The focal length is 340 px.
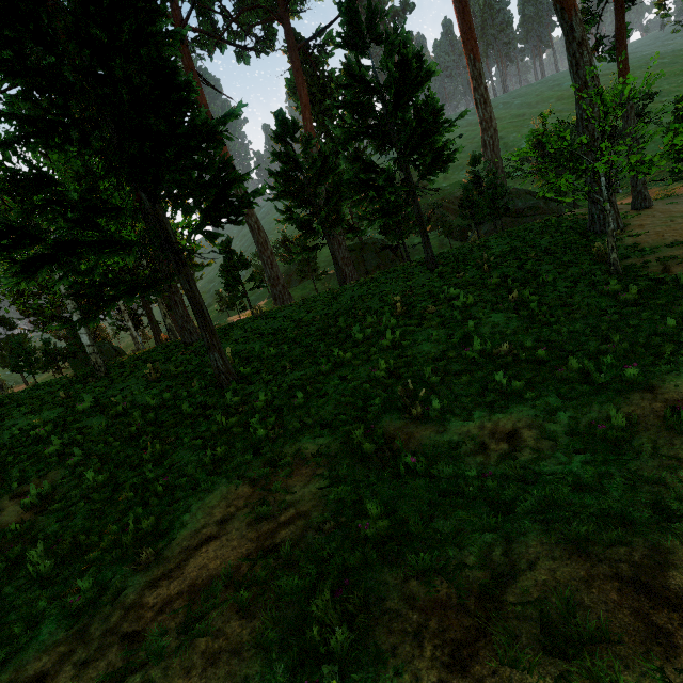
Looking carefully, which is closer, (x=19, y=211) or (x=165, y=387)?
(x=19, y=211)

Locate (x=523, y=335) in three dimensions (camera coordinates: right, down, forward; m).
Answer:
(4.74, -0.15, 8.90)

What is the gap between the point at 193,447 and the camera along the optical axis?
8125 mm

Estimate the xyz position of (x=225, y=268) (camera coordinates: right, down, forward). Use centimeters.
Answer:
(-830, -524, 2448)

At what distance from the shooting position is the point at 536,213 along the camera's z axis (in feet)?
93.9

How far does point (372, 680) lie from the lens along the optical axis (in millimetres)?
2633

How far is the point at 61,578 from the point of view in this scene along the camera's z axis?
543 centimetres

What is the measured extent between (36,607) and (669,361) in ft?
35.1

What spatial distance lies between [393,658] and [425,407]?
4.60 m

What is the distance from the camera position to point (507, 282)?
12.2 metres

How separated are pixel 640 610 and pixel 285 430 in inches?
246

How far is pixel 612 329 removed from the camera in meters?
7.98

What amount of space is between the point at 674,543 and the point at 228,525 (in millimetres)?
5461

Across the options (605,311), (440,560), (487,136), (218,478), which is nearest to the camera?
(440,560)

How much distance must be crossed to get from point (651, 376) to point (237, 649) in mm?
7066

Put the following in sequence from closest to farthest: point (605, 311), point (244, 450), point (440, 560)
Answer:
point (440, 560), point (244, 450), point (605, 311)

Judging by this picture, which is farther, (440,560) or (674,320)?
(674,320)

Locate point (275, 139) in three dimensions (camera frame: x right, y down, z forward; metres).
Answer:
(-4.22, -12.99, 21.94)

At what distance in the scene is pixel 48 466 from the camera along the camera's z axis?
31.0 feet

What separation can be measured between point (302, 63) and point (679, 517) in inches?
1601

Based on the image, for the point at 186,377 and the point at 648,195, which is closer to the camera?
the point at 186,377

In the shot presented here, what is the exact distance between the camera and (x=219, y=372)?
35.1ft

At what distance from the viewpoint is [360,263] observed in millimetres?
32094
